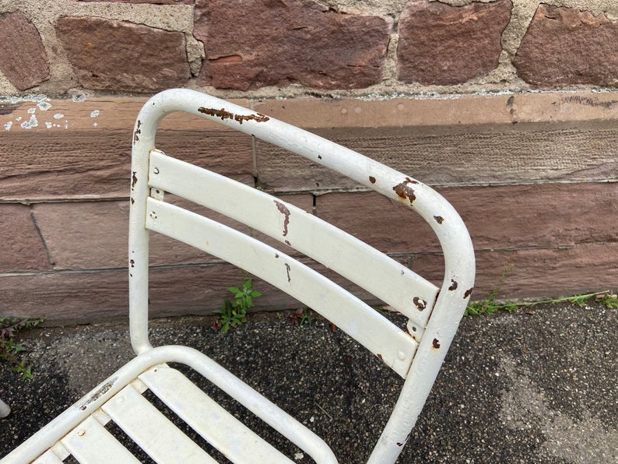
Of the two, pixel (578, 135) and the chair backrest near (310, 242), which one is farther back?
Pixel (578, 135)

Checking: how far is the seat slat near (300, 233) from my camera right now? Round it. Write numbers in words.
Sixty-four centimetres

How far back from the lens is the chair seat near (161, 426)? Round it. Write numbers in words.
Seventy-five centimetres

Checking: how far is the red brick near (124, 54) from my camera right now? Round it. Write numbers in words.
Eighty-nine centimetres

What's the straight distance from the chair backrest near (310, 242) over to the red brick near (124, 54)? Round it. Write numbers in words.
Forty-seven centimetres

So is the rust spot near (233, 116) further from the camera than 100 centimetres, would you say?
Nope

